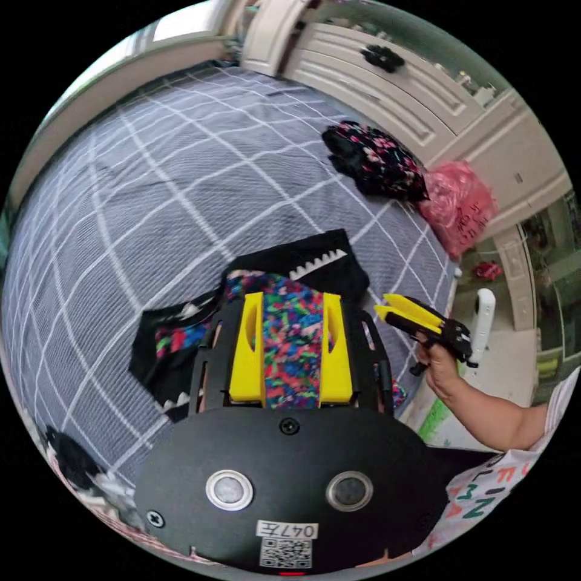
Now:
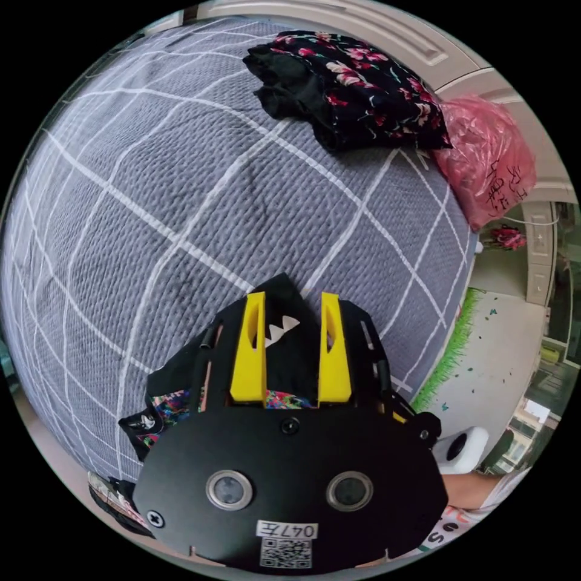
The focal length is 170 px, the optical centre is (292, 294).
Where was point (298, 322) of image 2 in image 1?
[346, 256]
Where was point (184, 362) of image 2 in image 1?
[274, 254]
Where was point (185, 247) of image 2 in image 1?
[293, 204]
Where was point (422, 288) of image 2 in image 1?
[413, 275]
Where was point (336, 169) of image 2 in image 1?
[363, 200]
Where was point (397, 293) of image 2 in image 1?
[398, 270]
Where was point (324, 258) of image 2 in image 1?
[357, 234]
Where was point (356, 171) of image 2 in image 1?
[372, 204]
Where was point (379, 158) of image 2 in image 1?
[383, 201]
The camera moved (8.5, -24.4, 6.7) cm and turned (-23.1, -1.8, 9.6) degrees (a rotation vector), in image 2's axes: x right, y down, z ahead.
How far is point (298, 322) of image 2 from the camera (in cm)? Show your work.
In image 1: (346, 256)
Lens distortion: small
With the camera's turn undone = (346, 256) rotated by (23.1, 1.8, -9.6) degrees = (349, 159)
Shift in y = 159 − 322 = -163 px
Pixels from centre = 159 − 294 = -135 px
Depth = (focal length × move down − pixels from centre × move ahead) / shift = (170 × (-24.4) − (-135) × 6.7) / (-163) = (-4148 − (-904.5)) / (-163) = -3243.5 / (-163) = 19.9 cm
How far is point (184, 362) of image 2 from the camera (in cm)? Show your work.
In image 1: (274, 254)
Lens distortion: too large to triangulate
Depth by eye ≈ 16.5 cm
